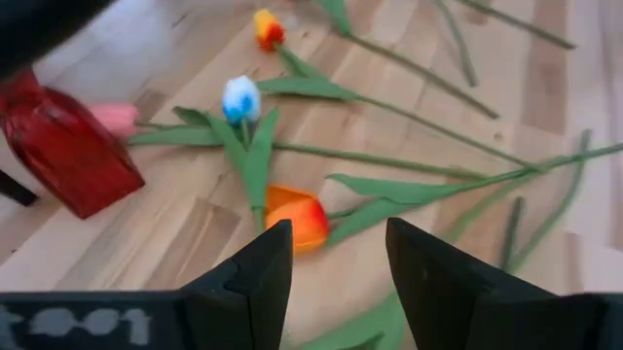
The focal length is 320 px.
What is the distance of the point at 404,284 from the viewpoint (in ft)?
0.30

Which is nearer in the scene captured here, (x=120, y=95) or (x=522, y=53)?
(x=120, y=95)

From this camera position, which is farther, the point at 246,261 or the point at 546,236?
the point at 546,236

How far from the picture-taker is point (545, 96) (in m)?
0.31

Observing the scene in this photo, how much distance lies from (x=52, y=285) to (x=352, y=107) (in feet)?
0.88

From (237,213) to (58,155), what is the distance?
11.7cm

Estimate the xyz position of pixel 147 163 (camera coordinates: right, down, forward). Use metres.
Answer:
(-0.138, -0.012, 0.261)

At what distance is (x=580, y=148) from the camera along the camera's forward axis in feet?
0.90

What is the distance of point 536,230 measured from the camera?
22.9cm

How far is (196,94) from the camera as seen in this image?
30.7 cm

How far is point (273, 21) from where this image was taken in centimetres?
32.7

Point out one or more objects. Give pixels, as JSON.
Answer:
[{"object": "orange tulip", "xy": [296, 219]}]

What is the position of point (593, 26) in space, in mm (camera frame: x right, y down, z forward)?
(339, -183, 378)

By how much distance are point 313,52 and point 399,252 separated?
11.89 inches

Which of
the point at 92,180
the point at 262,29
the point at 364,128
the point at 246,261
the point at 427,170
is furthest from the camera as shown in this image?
the point at 262,29

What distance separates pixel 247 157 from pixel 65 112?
0.375 ft

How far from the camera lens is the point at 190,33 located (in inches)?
14.38

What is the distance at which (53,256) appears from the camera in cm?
21.6
